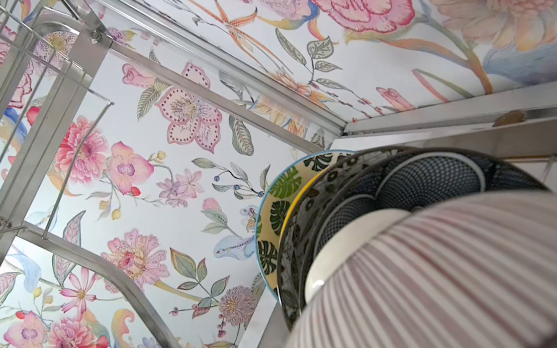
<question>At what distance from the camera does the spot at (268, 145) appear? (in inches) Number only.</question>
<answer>30.2</answer>
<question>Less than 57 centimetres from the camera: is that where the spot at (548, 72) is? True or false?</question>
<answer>True</answer>
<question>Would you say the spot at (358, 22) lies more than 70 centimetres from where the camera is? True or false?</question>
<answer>False</answer>
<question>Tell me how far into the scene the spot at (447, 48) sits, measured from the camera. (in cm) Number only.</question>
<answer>31.0</answer>
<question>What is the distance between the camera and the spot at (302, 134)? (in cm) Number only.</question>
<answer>77.4</answer>
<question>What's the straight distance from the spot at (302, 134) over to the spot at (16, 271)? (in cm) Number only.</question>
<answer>68.3</answer>
